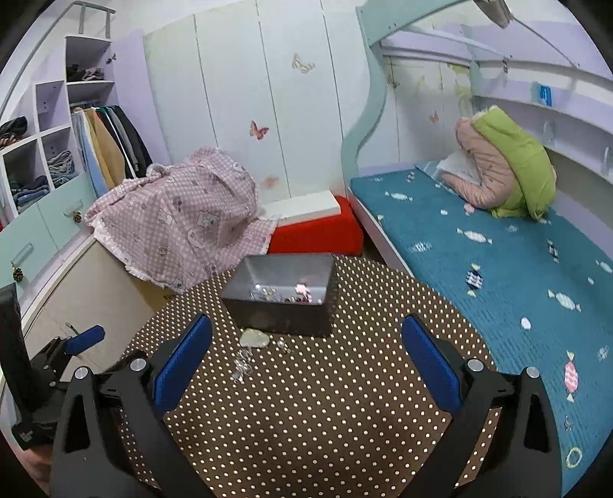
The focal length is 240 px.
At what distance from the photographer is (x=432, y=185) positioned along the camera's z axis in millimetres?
1276

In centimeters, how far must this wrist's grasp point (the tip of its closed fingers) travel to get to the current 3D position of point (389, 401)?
17.1

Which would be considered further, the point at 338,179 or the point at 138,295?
the point at 338,179

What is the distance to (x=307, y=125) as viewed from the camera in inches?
52.70

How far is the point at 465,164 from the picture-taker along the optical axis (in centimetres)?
105.5

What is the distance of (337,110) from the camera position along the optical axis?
129.4cm

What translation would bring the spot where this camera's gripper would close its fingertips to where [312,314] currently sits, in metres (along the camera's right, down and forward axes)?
(0.006, 0.040, 0.142)

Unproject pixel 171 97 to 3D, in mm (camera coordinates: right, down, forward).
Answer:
(-853, -962, 1089)

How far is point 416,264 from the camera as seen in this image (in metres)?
0.780

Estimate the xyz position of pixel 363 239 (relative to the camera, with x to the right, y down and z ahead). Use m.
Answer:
(0.347, -0.059, 1.426)

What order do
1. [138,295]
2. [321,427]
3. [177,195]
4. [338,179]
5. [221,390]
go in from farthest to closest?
[338,179], [138,295], [177,195], [221,390], [321,427]

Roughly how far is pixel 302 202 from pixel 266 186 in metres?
0.276

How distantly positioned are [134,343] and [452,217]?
1249 millimetres

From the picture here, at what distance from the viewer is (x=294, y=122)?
131.6 cm

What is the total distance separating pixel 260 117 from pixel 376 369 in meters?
1.453

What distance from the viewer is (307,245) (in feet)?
4.531

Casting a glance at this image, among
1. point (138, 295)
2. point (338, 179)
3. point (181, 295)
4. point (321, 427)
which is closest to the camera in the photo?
point (321, 427)

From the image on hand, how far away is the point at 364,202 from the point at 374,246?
1.322ft

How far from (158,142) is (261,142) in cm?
68.9

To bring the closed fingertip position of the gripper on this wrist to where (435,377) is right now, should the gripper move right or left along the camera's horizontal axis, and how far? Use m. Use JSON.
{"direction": "right", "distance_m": 0.048}

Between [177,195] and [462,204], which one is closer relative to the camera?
[177,195]

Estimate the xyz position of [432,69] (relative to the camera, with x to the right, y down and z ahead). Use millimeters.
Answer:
(883, -1255, 1112)

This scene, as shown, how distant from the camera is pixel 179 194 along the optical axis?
80.8 centimetres

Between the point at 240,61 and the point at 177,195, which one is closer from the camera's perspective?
the point at 177,195

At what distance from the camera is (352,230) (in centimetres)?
136.6

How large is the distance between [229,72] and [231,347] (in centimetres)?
148.7

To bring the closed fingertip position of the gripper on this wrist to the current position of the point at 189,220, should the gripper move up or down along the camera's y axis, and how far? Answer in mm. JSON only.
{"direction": "up", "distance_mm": 152}
